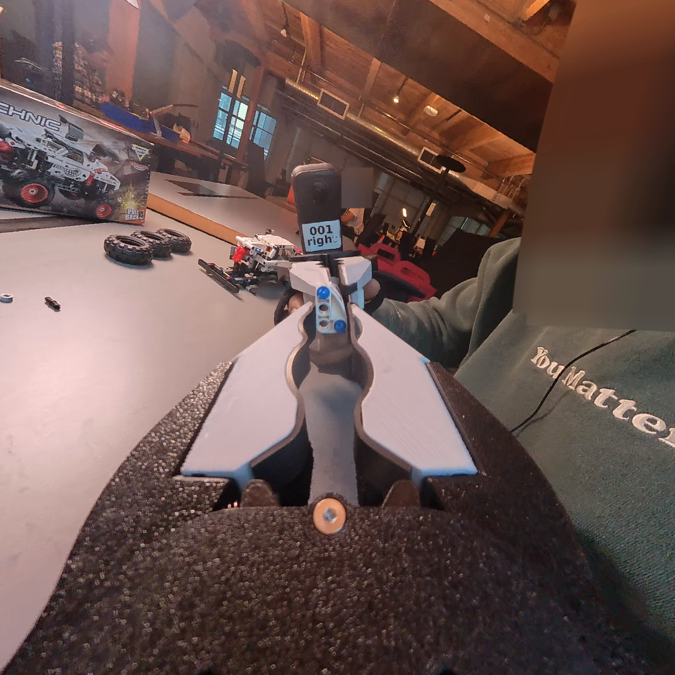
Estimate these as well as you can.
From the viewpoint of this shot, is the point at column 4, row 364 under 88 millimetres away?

No

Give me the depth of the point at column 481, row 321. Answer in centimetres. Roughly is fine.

34 centimetres

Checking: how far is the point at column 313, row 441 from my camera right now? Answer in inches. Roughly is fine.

10 inches

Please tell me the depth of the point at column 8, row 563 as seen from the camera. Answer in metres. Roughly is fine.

0.12 metres

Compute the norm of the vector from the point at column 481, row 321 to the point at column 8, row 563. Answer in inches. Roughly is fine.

16 inches

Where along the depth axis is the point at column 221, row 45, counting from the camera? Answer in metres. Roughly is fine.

4.06 metres

